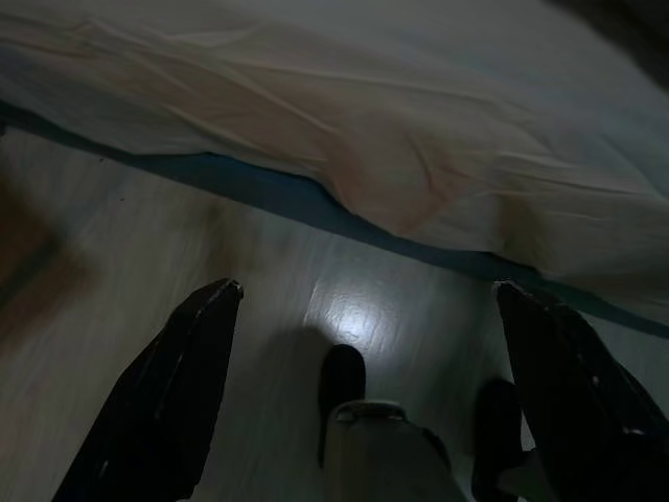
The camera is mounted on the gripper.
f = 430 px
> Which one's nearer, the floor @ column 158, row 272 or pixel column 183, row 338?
Pixel column 183, row 338.
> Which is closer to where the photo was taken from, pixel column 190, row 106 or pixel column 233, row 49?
Pixel column 233, row 49.
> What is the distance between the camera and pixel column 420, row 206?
37.5 centimetres.
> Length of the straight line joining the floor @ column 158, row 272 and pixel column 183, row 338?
63.3 centimetres.
